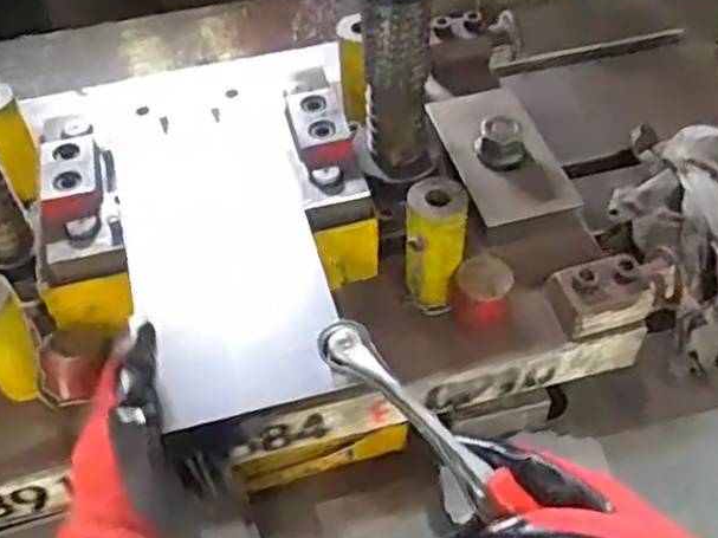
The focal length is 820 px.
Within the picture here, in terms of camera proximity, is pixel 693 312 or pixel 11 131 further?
pixel 693 312

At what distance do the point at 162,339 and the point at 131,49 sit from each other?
105.4 centimetres

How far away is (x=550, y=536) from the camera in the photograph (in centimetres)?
36.5

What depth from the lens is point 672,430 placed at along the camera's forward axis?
0.68m

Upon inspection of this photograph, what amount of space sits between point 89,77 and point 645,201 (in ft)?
3.02

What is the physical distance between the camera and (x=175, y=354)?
48.3cm

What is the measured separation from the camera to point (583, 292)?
573mm

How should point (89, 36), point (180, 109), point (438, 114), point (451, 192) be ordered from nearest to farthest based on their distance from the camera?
point (451, 192) < point (180, 109) < point (438, 114) < point (89, 36)

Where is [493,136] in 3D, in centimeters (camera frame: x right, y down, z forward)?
(10.8, -10.7, 65.8)

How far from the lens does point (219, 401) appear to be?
466 millimetres

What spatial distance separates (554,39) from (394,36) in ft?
2.19

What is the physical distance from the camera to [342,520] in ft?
2.09

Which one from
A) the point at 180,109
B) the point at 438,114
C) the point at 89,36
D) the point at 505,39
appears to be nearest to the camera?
the point at 180,109

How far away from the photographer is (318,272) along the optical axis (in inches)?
20.49

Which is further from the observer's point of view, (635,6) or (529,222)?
(635,6)

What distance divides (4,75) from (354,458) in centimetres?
104.8

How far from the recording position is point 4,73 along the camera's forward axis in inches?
53.80

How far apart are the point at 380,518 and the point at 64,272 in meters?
0.30

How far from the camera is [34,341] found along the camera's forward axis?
53.6 centimetres

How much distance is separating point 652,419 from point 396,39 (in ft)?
1.26

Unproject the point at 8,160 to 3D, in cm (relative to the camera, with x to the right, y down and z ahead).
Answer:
(-27.2, -8.4, 62.8)

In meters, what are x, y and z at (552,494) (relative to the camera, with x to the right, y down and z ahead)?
(0.095, 0.110, 0.401)

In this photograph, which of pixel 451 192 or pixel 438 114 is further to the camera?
pixel 438 114
